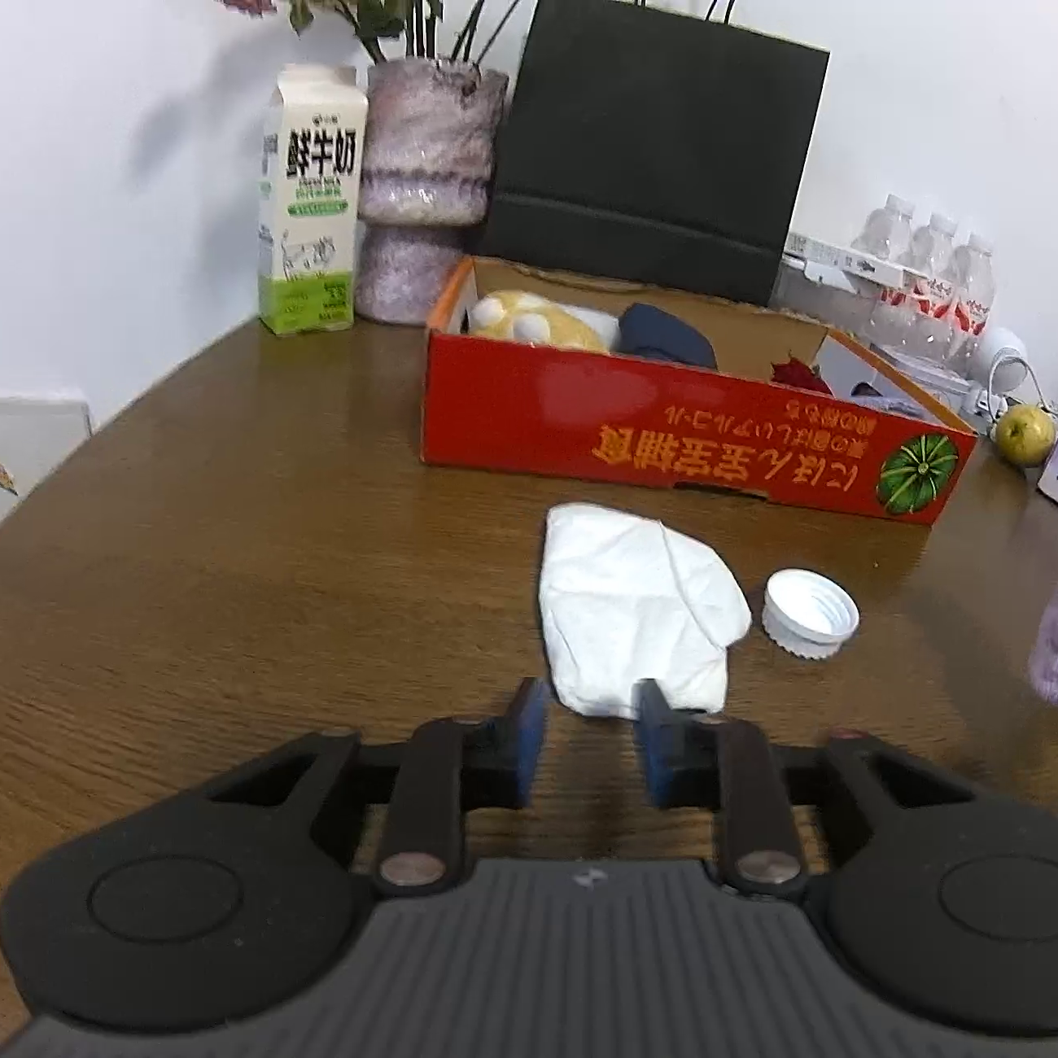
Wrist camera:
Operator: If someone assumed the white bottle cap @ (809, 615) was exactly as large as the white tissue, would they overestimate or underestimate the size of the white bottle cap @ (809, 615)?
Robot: Overestimate
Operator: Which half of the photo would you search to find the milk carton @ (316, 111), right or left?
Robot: Left
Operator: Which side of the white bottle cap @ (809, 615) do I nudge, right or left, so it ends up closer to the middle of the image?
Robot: Right
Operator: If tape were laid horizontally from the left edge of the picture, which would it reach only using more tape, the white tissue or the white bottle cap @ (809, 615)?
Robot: The white bottle cap
